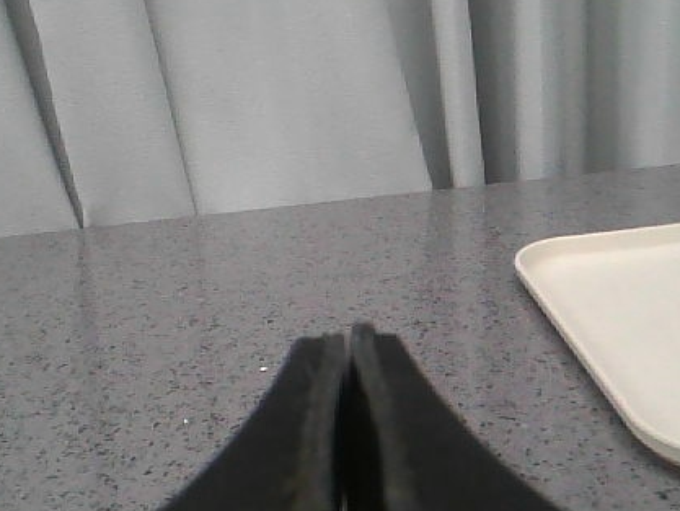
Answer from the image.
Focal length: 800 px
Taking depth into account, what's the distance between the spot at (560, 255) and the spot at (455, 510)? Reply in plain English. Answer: The Euclidean distance from the spot at (560, 255) to the spot at (455, 510) measures 40.3 cm.
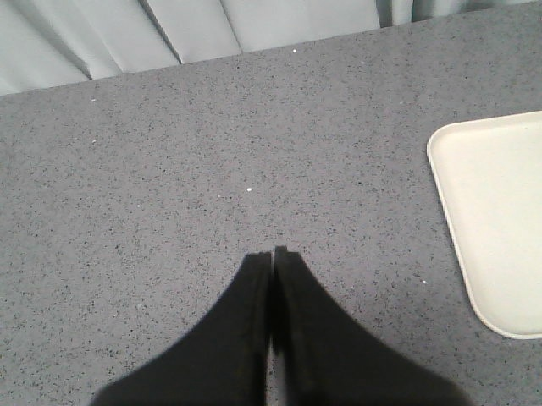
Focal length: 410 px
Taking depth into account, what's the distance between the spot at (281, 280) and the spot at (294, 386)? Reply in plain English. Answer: The Euclidean distance from the spot at (281, 280) to the spot at (294, 386) measures 3.4 cm.
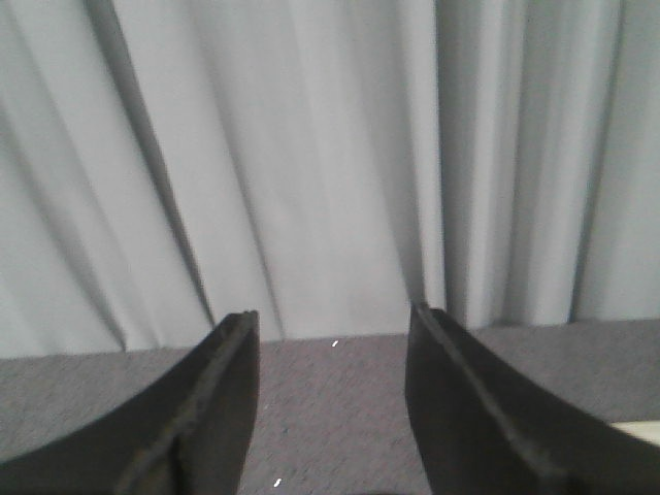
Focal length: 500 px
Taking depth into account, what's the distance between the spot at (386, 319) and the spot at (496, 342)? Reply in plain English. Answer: The Euclidean distance from the spot at (386, 319) to the spot at (496, 342) measures 15.1 cm.
